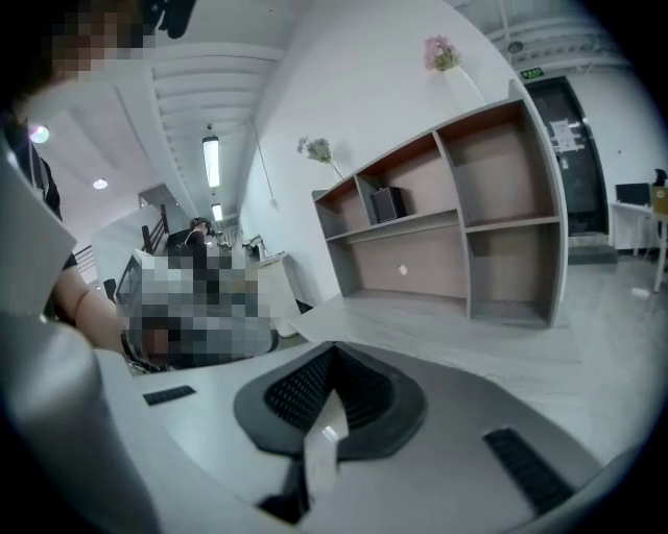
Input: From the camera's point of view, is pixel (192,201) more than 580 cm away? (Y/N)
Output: N
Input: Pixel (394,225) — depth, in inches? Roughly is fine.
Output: About 22 in
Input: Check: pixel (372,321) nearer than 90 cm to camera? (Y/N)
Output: Y
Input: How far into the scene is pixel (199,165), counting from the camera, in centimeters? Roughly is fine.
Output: About 170 cm
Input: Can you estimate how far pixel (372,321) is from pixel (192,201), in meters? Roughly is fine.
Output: About 3.80 m
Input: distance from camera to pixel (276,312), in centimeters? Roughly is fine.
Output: About 134 cm
